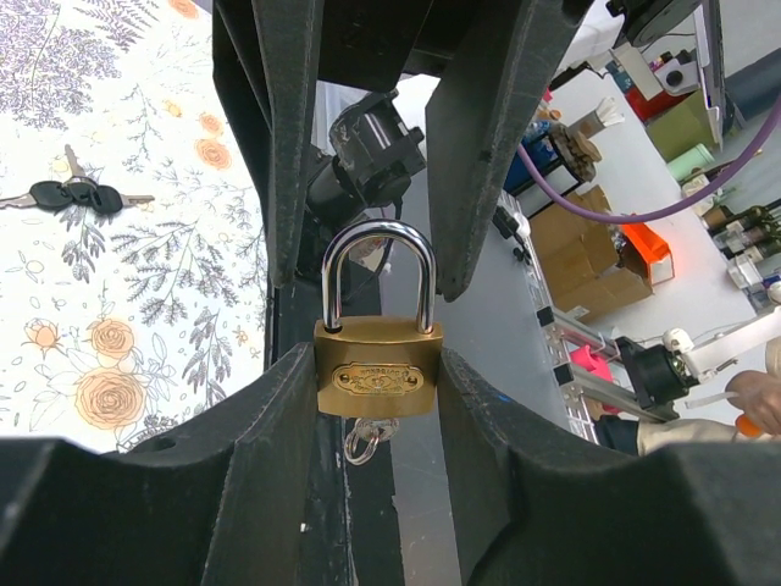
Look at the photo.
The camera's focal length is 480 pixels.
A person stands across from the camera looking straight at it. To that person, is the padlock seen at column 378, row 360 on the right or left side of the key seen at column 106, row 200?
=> left
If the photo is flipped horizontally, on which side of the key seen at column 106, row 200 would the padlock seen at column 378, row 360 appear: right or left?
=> left
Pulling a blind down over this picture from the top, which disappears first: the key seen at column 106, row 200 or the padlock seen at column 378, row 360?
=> the key
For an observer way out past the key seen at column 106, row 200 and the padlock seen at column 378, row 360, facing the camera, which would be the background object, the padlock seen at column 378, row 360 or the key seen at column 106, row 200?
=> the padlock
